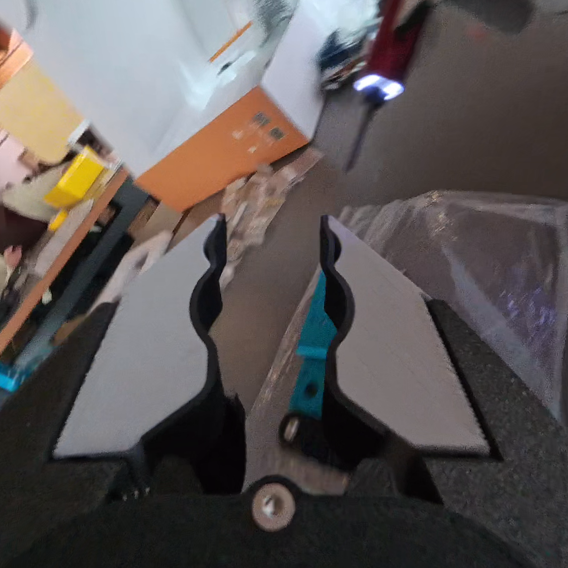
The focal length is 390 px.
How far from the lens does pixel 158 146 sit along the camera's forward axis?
0.568m

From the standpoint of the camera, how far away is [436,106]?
31.6cm

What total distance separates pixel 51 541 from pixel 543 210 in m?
0.243

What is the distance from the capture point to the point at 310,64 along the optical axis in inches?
18.09

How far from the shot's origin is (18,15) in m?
0.367

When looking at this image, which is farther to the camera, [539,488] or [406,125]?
[406,125]

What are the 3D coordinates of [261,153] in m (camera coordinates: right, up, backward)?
(-0.029, 0.162, -0.464)

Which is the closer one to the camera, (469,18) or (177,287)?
(177,287)

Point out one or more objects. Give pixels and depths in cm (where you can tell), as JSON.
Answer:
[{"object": "crinkly clear plastic bag", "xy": [492, 270]}, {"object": "small teal metal bracket", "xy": [312, 339], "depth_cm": 19.6}]

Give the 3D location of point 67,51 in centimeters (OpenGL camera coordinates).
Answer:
(-23.4, 25.1, -39.5)

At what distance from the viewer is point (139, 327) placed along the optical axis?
86mm

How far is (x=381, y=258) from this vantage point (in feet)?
0.358

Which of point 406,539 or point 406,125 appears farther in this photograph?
point 406,125

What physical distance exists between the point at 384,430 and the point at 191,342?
4.1 cm

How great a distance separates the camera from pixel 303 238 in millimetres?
347

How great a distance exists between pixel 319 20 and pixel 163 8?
282 mm

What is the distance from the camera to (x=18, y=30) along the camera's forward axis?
0.383 m

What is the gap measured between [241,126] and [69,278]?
41.80 inches
